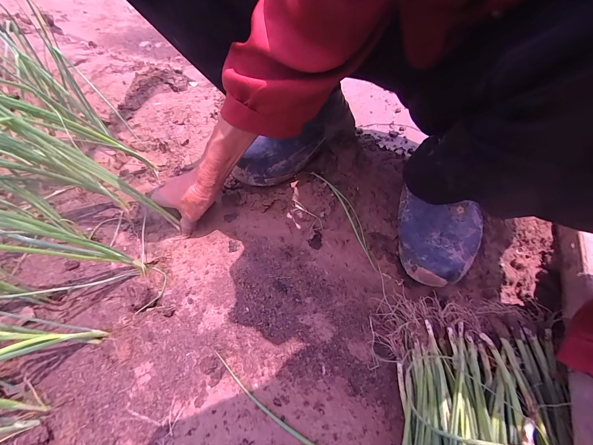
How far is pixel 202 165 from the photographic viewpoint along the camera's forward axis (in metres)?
0.342

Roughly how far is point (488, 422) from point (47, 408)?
1.416 ft

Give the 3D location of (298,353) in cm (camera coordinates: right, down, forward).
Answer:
(0.3, 15.5, 32.3)

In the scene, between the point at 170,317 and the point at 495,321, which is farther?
the point at 170,317

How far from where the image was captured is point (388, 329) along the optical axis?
337 mm

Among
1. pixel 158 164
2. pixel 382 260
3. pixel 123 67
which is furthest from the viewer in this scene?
pixel 123 67

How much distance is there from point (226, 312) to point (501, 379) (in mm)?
304

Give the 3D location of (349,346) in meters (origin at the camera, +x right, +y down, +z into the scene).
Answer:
(0.064, 0.150, 0.331)

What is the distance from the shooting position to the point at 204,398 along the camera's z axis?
0.292m

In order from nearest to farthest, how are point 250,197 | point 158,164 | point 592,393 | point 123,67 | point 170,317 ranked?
point 592,393
point 170,317
point 250,197
point 158,164
point 123,67

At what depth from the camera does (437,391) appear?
0.265 m

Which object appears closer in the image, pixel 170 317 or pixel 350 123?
pixel 170 317

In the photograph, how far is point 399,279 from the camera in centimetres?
37.6

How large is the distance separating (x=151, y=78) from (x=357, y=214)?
1.700ft

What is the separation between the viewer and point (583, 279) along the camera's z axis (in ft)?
0.962

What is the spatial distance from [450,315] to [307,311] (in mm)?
167

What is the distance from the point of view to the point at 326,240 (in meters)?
0.414

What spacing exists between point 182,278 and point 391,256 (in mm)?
295

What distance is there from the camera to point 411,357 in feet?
0.991

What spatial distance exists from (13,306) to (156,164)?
29.1 cm

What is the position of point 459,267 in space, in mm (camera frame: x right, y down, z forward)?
(196, 54, 329)

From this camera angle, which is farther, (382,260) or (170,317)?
(382,260)

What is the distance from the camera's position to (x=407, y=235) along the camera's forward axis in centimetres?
36.6
